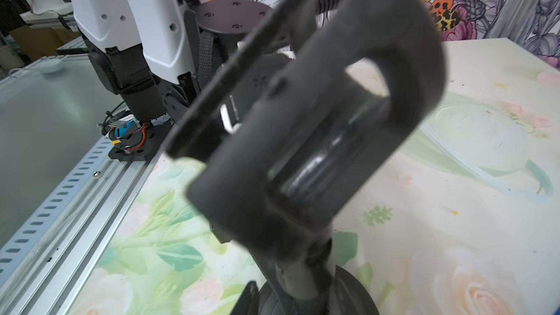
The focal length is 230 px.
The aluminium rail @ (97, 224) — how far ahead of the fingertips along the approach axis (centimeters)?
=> roughly 15.2 centimeters
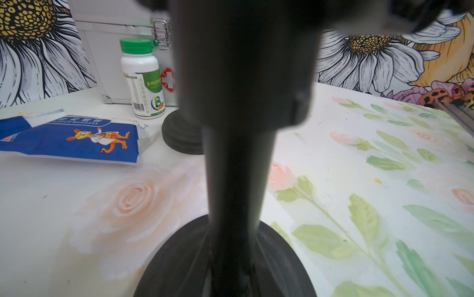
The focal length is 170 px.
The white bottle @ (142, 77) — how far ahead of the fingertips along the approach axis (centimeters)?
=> roughly 19.9 centimeters
